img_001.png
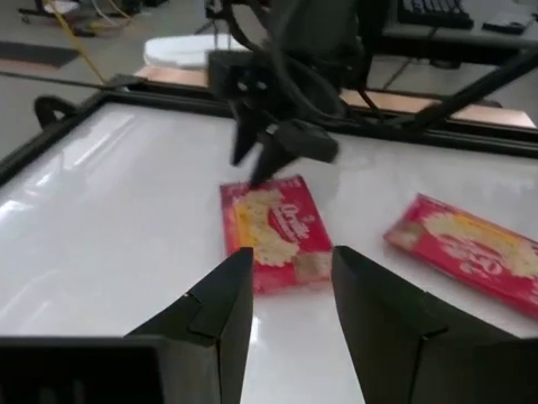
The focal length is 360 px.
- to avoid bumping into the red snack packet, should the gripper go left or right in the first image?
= left
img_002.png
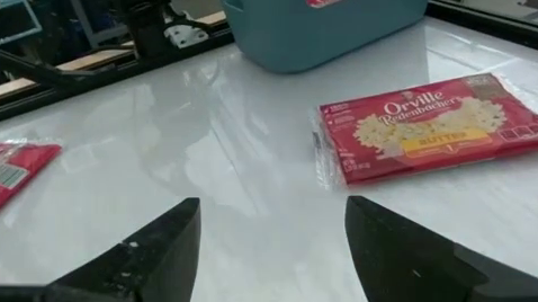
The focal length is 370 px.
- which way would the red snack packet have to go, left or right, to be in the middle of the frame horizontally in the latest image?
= left
